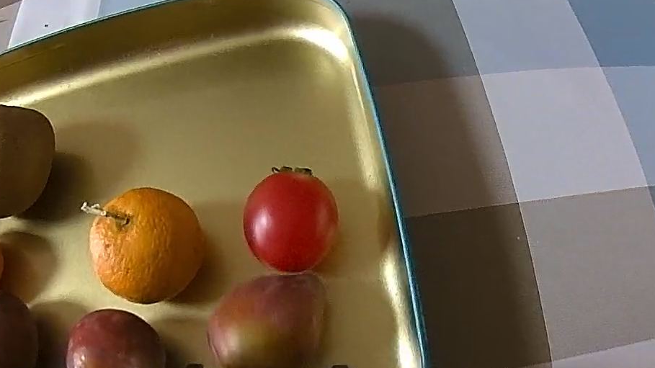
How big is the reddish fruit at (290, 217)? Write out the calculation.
Real size ≈ 3.8 cm
Edges: (290, 168), (290, 272)
Size in pixels = 272 - 168 = 104 px
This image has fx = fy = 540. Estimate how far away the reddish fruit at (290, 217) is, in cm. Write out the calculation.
Depth = focal length * real size / size in pixels = 540 * 3.8 / 104 = 19.7 cm
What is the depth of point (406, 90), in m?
0.228
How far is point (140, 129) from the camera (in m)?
0.246
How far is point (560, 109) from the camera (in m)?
0.210
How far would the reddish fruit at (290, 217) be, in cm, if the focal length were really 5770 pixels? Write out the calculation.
Depth = focal length * real size / size in pixels = 5770 * 3.8 / 104 = 210.8 cm
